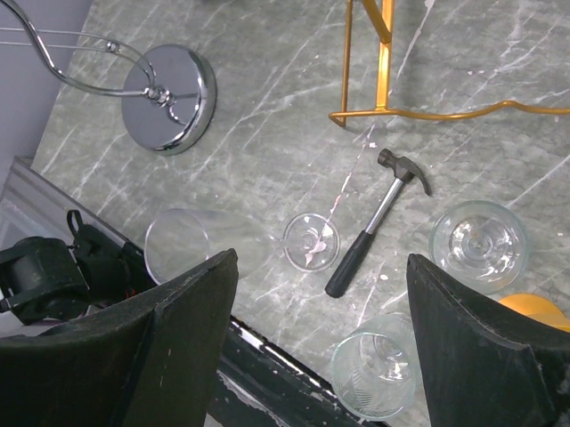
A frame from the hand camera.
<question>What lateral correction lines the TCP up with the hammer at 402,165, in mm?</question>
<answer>Just about 73 millimetres to the right.</answer>
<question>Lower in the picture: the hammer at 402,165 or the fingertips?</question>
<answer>In the picture, the fingertips appear lower than the hammer at 402,165.</answer>
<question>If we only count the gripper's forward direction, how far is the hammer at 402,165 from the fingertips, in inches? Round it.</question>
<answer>Approximately 8 inches.</answer>
